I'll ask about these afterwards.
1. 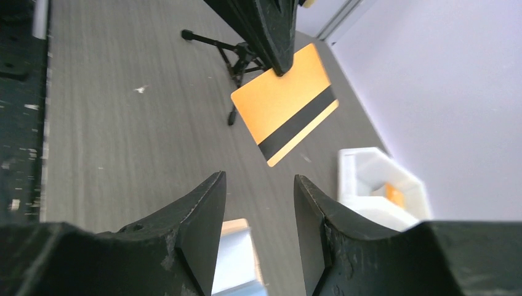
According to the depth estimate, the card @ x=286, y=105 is 18 cm from the camera.
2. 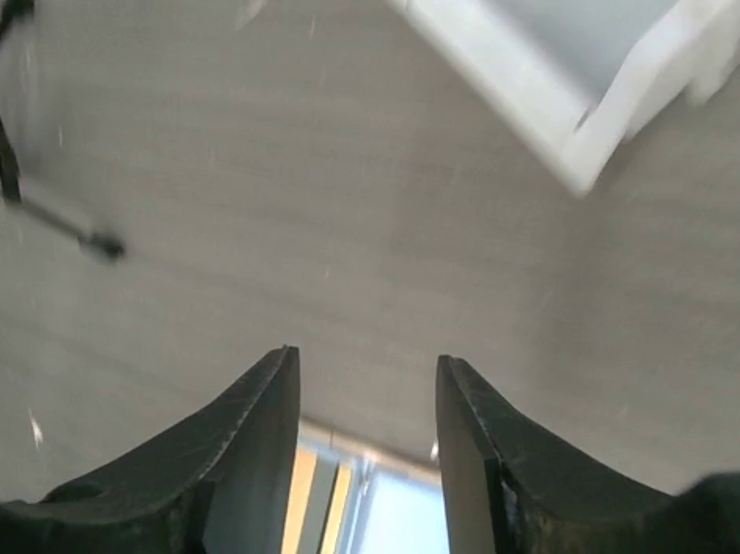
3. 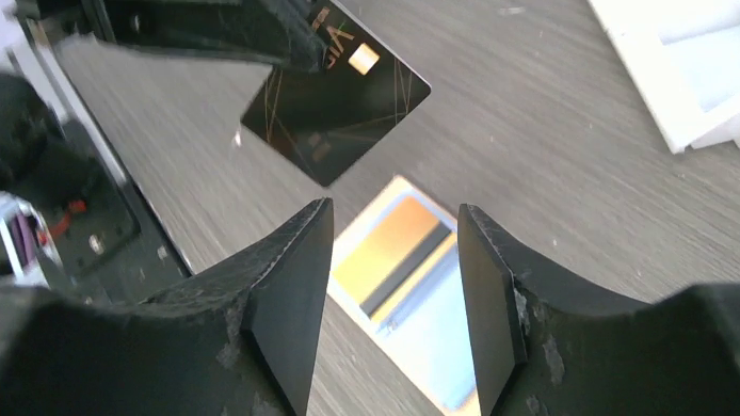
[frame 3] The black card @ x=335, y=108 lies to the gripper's left.
